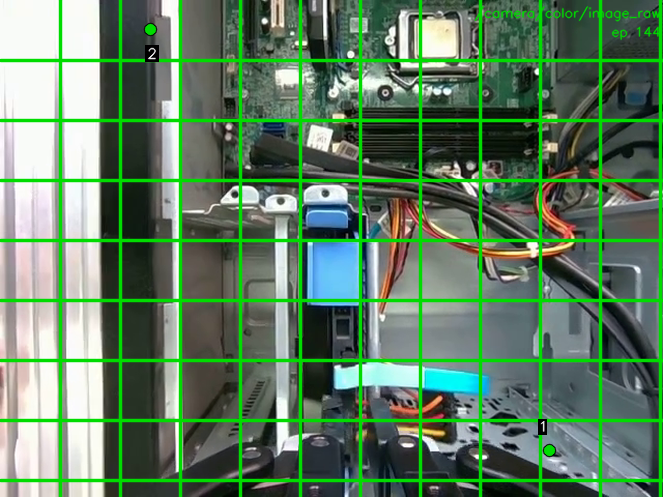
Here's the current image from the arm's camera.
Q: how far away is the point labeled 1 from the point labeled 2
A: 28.4 cm or so.
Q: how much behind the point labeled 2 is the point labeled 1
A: By about 8.2 cm.
